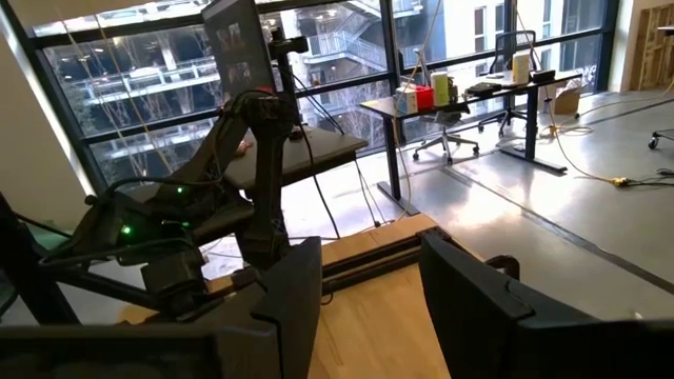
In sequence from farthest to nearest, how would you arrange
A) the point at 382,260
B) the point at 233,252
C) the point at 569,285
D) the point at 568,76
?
the point at 568,76 → the point at 233,252 → the point at 569,285 → the point at 382,260

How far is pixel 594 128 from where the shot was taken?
11.874ft

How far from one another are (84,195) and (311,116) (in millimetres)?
2293

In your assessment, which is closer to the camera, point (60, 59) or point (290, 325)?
point (290, 325)

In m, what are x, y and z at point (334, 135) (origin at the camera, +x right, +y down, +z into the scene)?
(-0.036, -0.205, 1.304)

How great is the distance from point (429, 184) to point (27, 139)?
3.432m

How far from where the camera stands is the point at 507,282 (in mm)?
72

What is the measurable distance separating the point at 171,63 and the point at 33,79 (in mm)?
1050

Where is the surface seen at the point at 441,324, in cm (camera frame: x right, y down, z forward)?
(2.5, 3.5, 8.7)

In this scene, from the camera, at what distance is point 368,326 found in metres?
0.603

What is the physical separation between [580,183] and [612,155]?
0.669 meters

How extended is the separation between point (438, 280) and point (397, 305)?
587 mm

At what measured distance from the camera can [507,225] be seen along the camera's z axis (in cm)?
230.0

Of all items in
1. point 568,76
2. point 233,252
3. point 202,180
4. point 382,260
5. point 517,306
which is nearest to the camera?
point 517,306

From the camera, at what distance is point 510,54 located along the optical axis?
4.045 m

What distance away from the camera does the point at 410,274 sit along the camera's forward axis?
0.712 metres

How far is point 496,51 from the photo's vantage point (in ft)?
13.126

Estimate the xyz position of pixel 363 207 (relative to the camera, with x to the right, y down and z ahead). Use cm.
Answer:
(16.8, 15.8, 287.5)

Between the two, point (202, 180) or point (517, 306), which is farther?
point (202, 180)

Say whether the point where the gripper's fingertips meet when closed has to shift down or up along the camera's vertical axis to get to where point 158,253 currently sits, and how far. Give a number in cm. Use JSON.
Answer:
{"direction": "down", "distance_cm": 6.3}

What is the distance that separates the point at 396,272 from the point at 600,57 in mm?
5495

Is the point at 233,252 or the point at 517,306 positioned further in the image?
the point at 233,252

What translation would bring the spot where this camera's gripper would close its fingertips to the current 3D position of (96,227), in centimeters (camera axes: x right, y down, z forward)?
(-30.0, 2.7, 28.5)

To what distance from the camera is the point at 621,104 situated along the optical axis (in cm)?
419.4

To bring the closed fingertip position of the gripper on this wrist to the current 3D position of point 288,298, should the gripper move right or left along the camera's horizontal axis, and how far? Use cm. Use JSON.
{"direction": "left", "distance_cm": 2.1}

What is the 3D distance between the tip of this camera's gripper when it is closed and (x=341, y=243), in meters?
0.760

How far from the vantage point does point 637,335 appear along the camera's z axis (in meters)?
0.036
